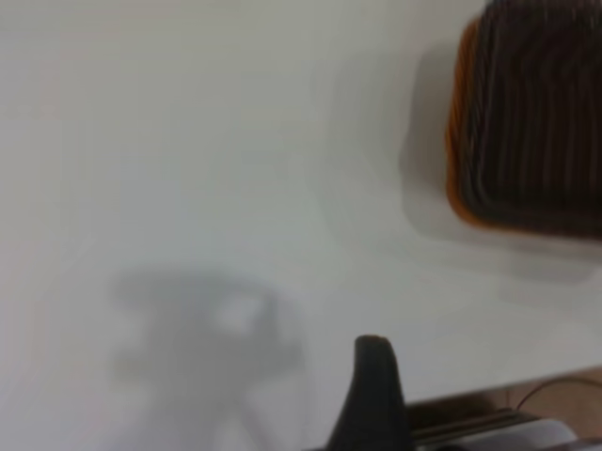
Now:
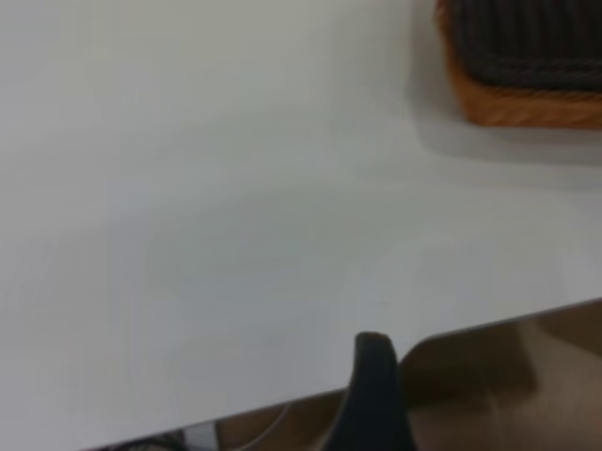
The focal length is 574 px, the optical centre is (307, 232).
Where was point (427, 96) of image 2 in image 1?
[417, 171]
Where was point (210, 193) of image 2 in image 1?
[198, 254]
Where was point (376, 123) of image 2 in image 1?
[365, 196]
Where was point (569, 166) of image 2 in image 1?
[532, 262]
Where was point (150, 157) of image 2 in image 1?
[139, 208]
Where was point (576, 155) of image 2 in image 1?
[540, 251]
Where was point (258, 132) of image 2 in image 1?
[249, 192]
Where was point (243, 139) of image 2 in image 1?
[234, 198]
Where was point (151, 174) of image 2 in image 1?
[140, 227]
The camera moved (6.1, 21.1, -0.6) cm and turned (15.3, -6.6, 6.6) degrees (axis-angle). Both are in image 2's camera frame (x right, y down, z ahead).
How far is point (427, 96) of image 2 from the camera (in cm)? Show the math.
In image 1: (417, 171)
Lens distortion: small
Corrected for the turn = (417, 171) rotated by (-15.3, 6.6, -6.6) degrees = (489, 309)
Shift in y = 309 - 96 = 213 px
Pixels from centre = 309 - 232 = 77 px
Depth = (focal length · move down - pixels from centre · move ahead) / shift = (574 · 21.1 - 77 · (-0.6)) / 213 = (12111.4 - (-46.2)) / 213 = 12157.6 / 213 = 57.1 cm
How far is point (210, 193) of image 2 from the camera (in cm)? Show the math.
In image 1: (198, 254)
Lens distortion: small
Corrected for the turn = (198, 254) rotated by (-15.3, 6.6, -6.6) degrees = (274, 420)
Shift in y = 420 - 193 = 227 px
Pixels from centre = 420 - 232 = 188 px
Depth = (focal length · move down - pixels from centre · move ahead) / shift = (574 · 21.1 - 188 · (-0.6)) / 227 = (12111.4 - (-112.8)) / 227 = 12224.2 / 227 = 53.9 cm
